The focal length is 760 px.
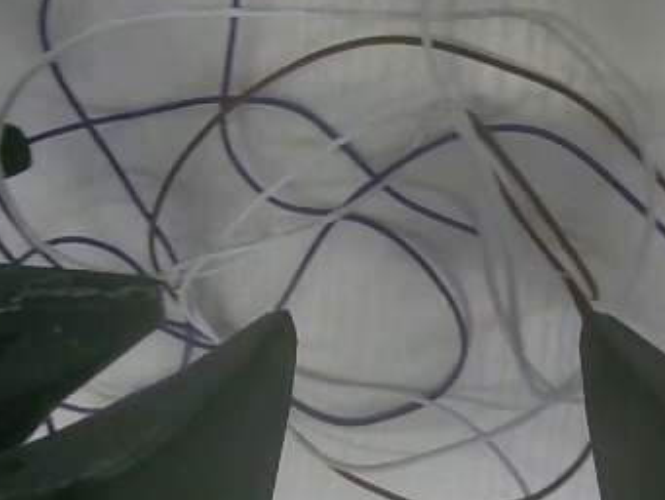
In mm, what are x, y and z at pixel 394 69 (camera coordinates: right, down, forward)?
(17, -47, 198)

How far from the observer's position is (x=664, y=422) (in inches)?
3.65

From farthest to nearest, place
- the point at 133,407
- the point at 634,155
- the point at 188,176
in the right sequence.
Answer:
the point at 188,176
the point at 634,155
the point at 133,407

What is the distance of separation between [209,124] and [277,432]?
0.348ft

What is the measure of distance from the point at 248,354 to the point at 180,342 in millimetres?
123

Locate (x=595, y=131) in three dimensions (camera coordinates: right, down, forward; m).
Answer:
(0.065, -0.029, 0.182)

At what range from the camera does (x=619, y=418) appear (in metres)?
0.12

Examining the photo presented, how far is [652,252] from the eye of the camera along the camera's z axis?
0.604 feet

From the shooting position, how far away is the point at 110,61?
0.744 ft

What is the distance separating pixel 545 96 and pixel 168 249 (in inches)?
4.62

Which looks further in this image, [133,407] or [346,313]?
[346,313]

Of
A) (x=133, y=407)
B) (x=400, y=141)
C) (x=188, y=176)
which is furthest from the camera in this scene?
(x=188, y=176)

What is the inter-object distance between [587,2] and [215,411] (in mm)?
131

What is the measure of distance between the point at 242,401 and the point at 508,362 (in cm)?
10.7

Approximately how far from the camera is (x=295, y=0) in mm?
203

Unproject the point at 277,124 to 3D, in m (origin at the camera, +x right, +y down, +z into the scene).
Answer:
(-0.014, -0.035, 0.213)

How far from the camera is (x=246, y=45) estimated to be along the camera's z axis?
21.1cm

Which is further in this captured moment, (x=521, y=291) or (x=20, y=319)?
(x=521, y=291)

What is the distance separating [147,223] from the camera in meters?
0.23

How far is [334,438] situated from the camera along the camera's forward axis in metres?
0.23

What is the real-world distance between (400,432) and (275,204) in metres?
0.07

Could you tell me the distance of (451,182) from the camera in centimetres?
19.9

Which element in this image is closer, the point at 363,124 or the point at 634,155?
the point at 634,155
